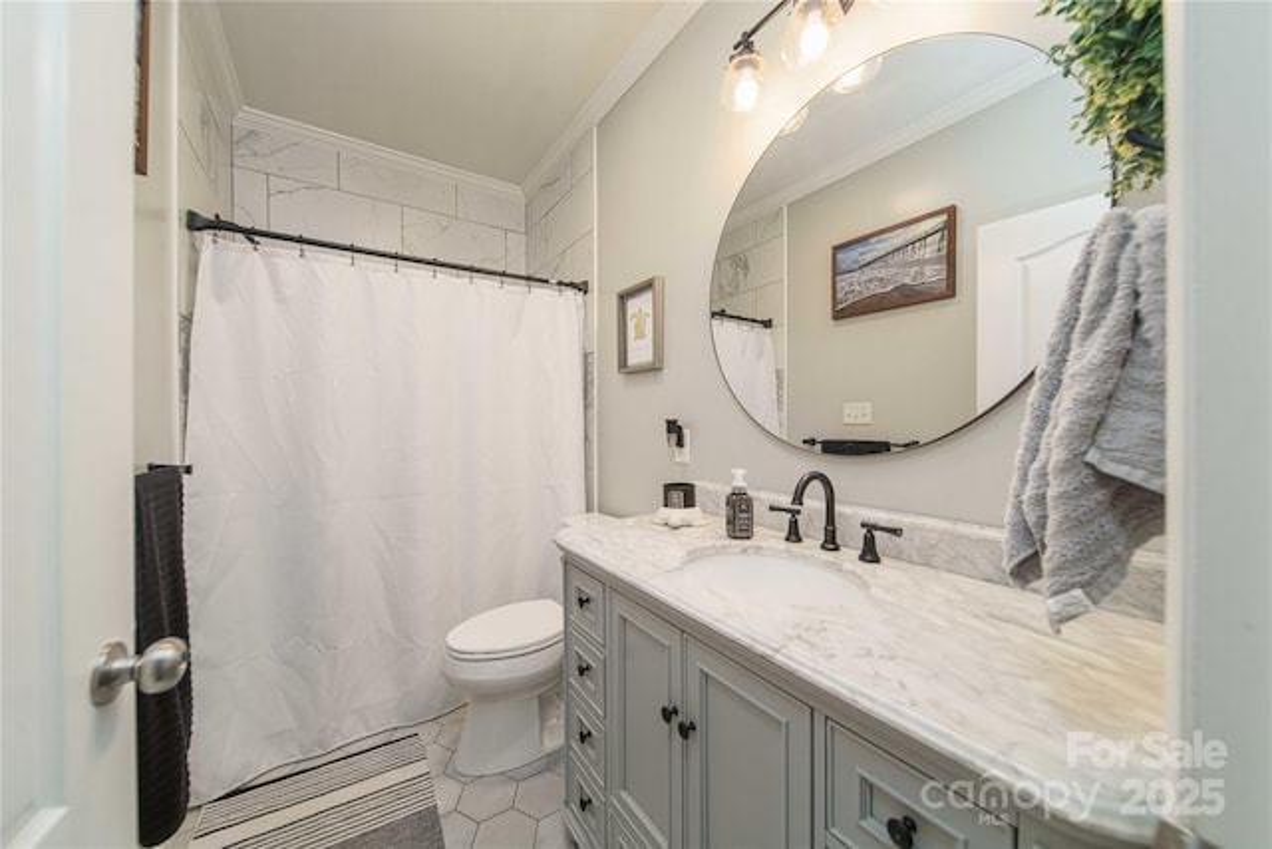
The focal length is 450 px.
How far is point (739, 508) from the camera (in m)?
1.188
